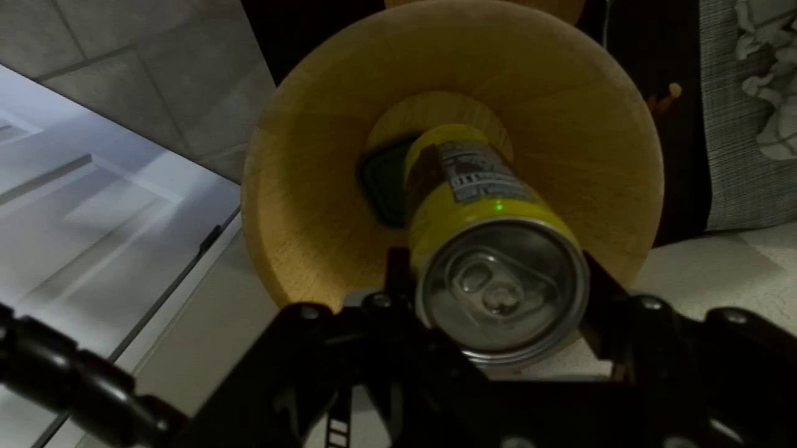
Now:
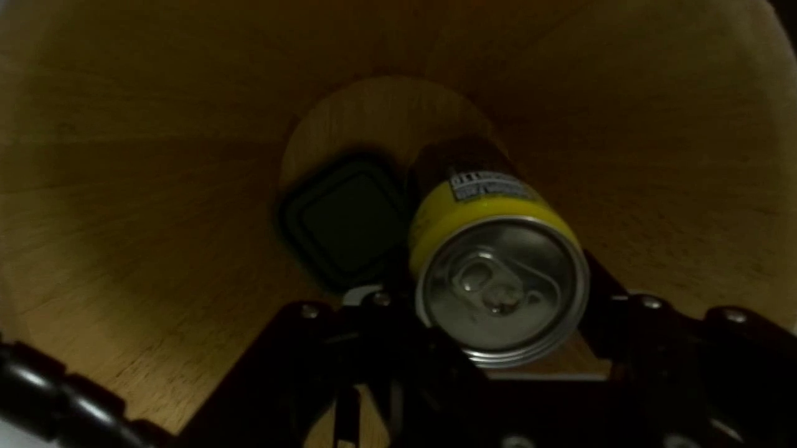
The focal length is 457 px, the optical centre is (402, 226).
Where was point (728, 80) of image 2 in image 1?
[630, 137]
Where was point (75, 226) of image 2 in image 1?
[285, 158]
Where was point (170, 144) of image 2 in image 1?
[331, 118]
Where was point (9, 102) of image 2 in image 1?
[296, 94]
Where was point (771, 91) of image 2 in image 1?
[646, 145]
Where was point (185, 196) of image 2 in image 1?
[324, 149]
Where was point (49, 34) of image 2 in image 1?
[327, 66]
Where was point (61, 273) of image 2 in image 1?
[274, 182]
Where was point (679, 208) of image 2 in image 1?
[604, 195]
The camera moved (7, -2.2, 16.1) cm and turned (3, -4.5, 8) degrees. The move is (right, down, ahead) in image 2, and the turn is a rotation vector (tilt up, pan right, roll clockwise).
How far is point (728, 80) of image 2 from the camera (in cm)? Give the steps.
Match in image 1: (630, 137)
Lens distortion: small
With the camera's turn undone = (630, 137) rotated by (-3, 4.5, -8) degrees = (660, 124)
Shift in x = 660 - 728 = -68 px
Pixels from centre = 660 - 402 = 258 px
Depth = (focal length · move right - pixels from centre · move ahead) / shift = (457 · 7 - 258 · 16.1) / (-68) = (3199 - 4153.8) / (-68) = -954.8 / (-68) = 14.0 cm
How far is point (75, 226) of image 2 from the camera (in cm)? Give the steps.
Match in image 1: (285, 158)
Lens distortion: small
With the camera's turn undone = (285, 158) rotated by (-3, 4.5, -8) degrees = (317, 197)
Shift in x = 317 - 75 = 242 px
Pixels from centre = 317 - 402 = -85 px
Depth = (focal length · move right - pixels from centre · move ahead) / shift = (457 · 7 - (-85) · 16.1) / 242 = (3199 - (-1368.5)) / 242 = 4567.5 / 242 = 18.9 cm
